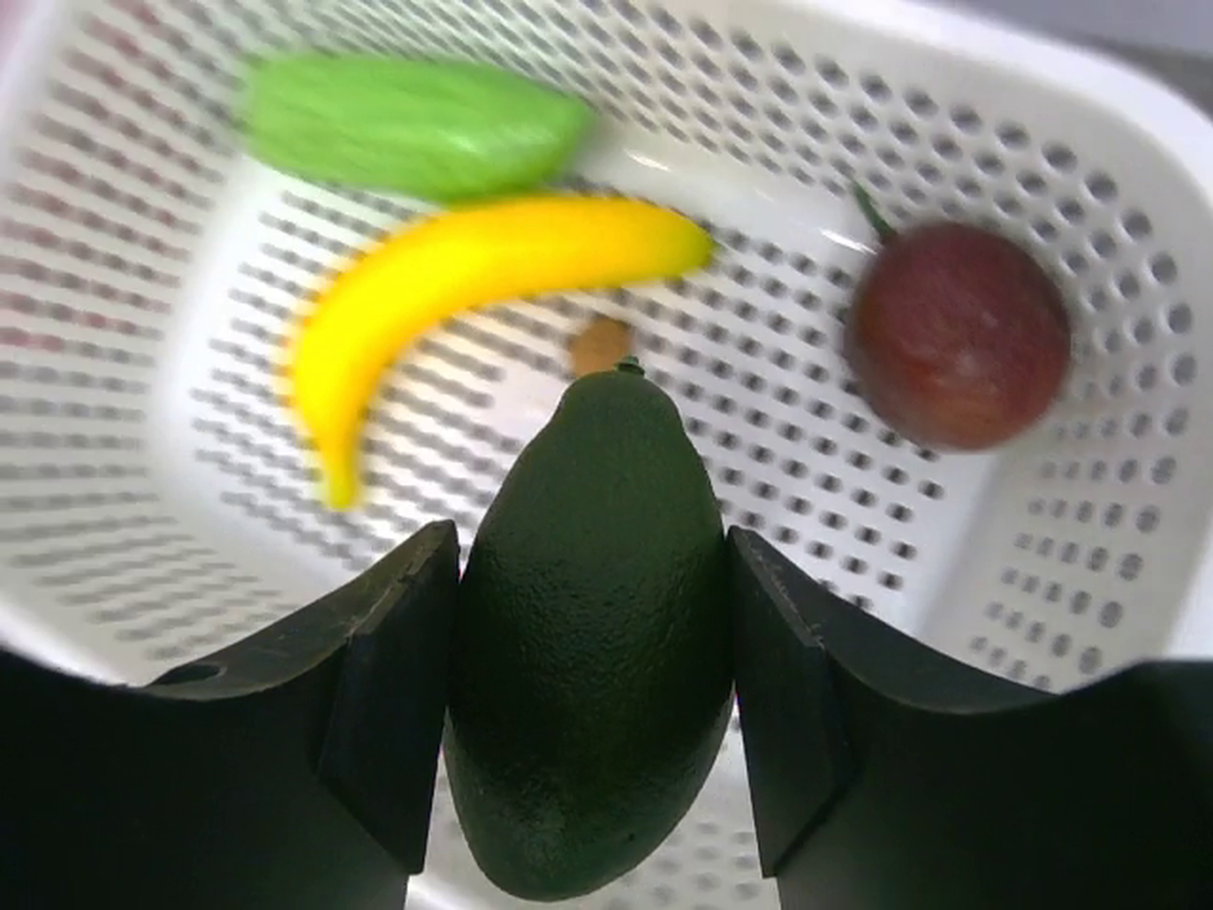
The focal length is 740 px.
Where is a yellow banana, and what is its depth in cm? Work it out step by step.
Location: (455, 275)
Endpoints: (296, 420), (626, 197)
Size in the image = sqrt((626 - 296)**2 + (420 - 197)**2) = 398 px
True size ~ 13.7 cm
Depth = focal length * true size / size in the image = 740 * 13.7 / 398 = 25.5 cm
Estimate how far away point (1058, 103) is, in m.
0.17
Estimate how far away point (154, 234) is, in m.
0.28
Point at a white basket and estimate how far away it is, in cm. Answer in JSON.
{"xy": [1138, 190], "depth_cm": 16.9}
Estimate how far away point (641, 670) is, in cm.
12.1
